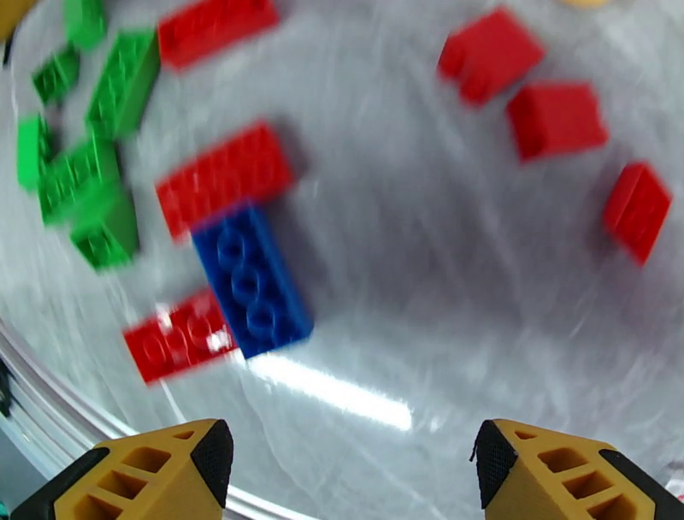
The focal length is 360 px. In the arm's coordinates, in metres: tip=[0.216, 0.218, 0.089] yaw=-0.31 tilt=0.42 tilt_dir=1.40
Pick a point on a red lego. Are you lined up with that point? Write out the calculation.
Red lego: at (490, 55)
Going straight down, the gripper lands at: (366, 353)
Offset right in the picture ≈ 0.057 m
Offset up in the picture ≈ 0.134 m
Picture right, in the arm's axes = (cos(yaw), sin(yaw)) = (cos(-0.31), sin(-0.31)) = (0.952, -0.305)
Picture up, in the arm's axes = (-sin(yaw), cos(yaw)) = (0.305, 0.952)
Move = offset right * picture right + offset up * picture up = 0.057 * (0.952, -0.305) + 0.134 * (0.305, 0.952) = (0.095, 0.110) m
Target = tip + move = (0.216, 0.218) + (0.095, 0.110) = (0.311, 0.328) m
Distance to move = sqrt(0.095^2 + 0.110^2) = 0.145 m
Lined up (within 0.02 m)? 0.145 >= 0.02, so no
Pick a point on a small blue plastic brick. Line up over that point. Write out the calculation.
Small blue plastic brick: at (245, 269)
Going straight down, the gripper lands at: (366, 353)
Offset right in the picture ≈ -0.049 m
Offset up in the picture ≈ 0.042 m
Picture right, in the arm's axes = (cos(yaw), sin(yaw)) = (cos(-0.31), sin(-0.31)) = (0.952, -0.305)
Picture up, in the arm's axes = (-sin(yaw), cos(yaw)) = (0.305, 0.952)
Move = offset right * picture right + offset up * picture up = -0.049 * (0.952, -0.305) + 0.042 * (0.305, 0.952) = (-0.034, 0.055) m
Target = tip + move = (0.216, 0.218) + (-0.034, 0.055) = (0.182, 0.273) m
Distance to move = sqrt((-0.034)^2 + 0.055^2) = 0.065 m
Already lined up (within 0.02 m)? 0.065 >= 0.02, so no
